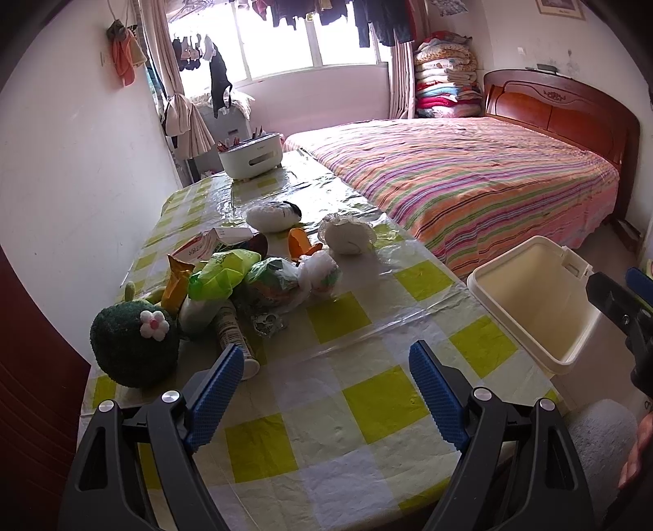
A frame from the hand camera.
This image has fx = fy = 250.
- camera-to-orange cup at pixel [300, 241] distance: 13.3 inches
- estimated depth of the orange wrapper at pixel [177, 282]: 9.8 inches
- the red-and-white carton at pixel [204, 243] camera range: 11.7 inches
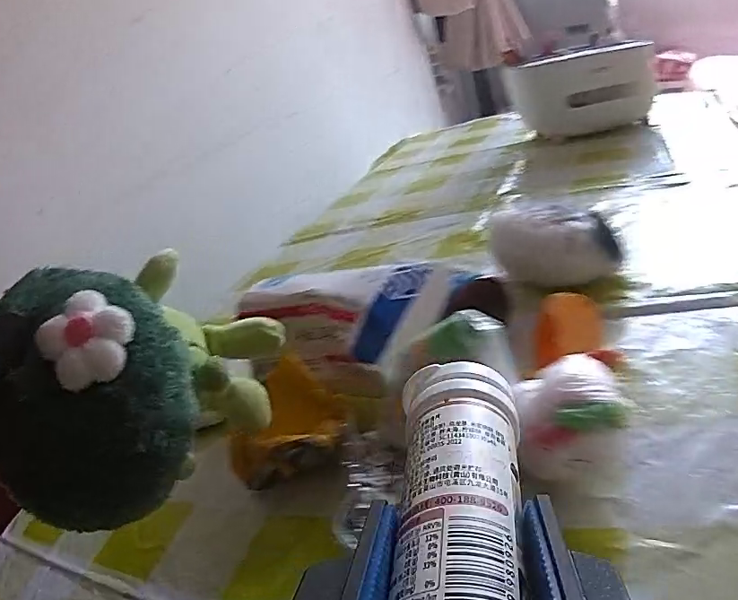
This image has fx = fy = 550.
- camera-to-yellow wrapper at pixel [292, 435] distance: 10.2 inches
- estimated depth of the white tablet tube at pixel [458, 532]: 3.8 inches
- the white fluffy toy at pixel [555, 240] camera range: 12.9 inches
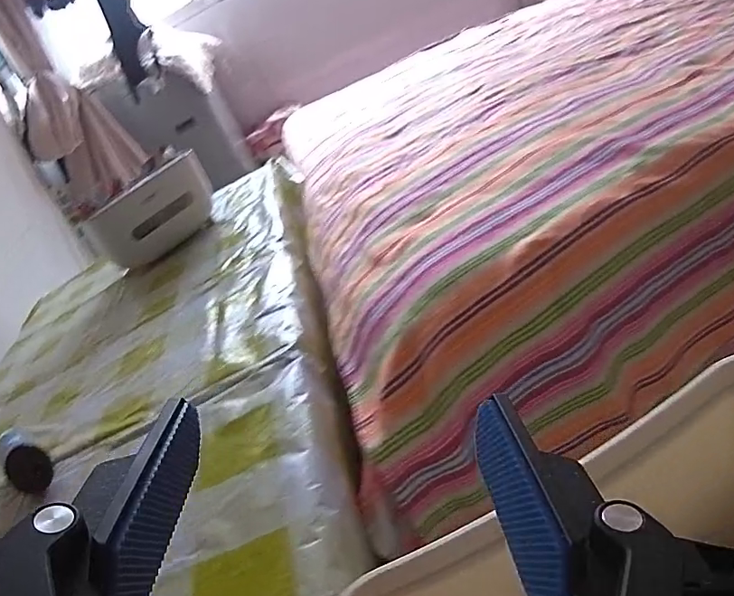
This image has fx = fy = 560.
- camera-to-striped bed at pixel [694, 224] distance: 13.3 inches
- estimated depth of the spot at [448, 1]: 101.9 inches
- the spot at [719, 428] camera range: 7.4 inches
